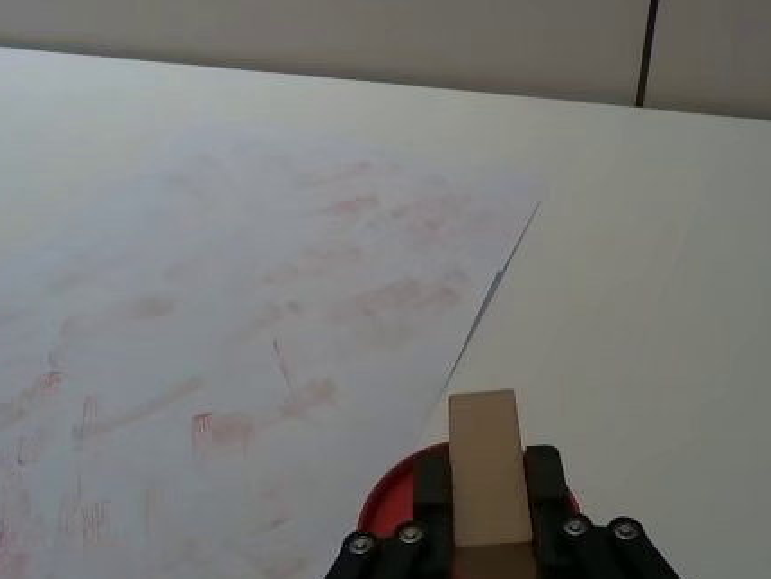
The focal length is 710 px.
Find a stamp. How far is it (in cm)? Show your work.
Pixel: (487, 489)
Edge pixels: (451, 502), (528, 498)
Size in the image = √((528 - 451)² + (502 - 498)²) = 77 px
True size ≈ 1.8 cm
Depth = focal length × true size / size in the image = 710 × 1.8 / 77 = 16.6 cm
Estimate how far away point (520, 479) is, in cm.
16.5
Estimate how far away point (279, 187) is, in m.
0.35
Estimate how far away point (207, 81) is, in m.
0.45
